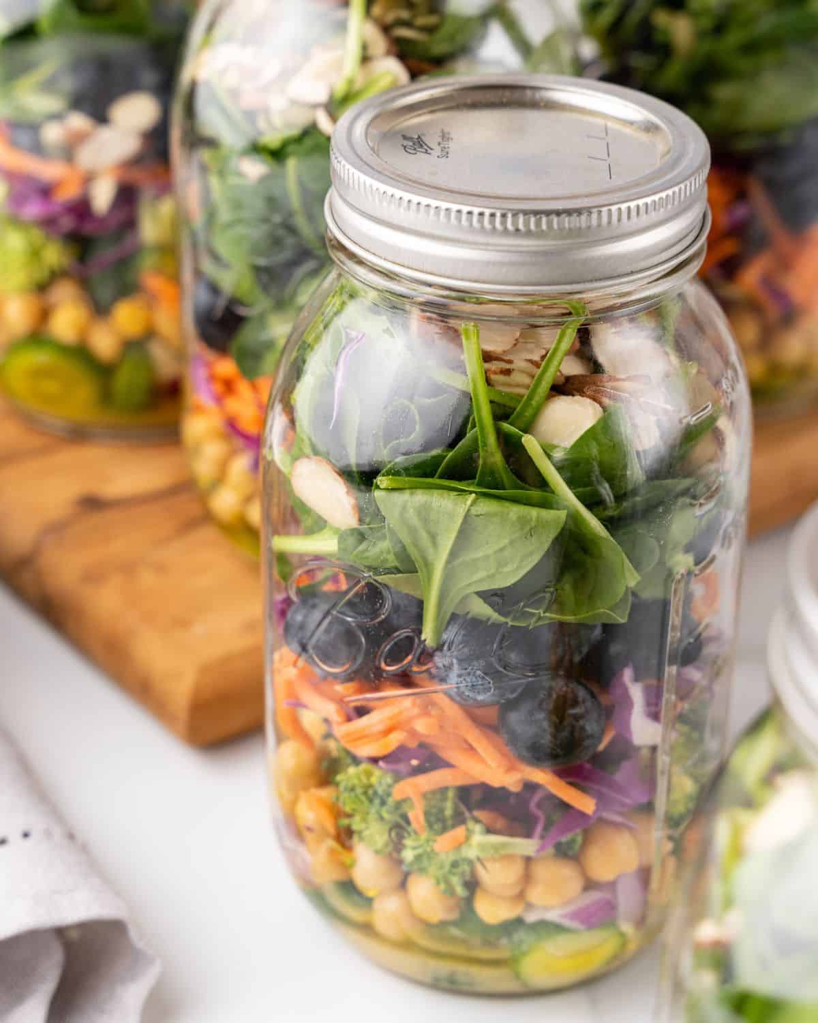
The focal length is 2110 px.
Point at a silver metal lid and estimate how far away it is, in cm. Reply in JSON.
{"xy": [519, 182], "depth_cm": 39.8}
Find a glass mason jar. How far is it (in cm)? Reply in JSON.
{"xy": [502, 530], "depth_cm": 39.4}
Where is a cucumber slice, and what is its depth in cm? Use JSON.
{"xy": [568, 957], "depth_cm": 44.4}
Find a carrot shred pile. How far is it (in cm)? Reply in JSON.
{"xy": [414, 728], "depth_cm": 42.0}
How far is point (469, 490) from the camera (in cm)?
39.3
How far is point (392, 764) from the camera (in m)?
0.427
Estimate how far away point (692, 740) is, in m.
0.451
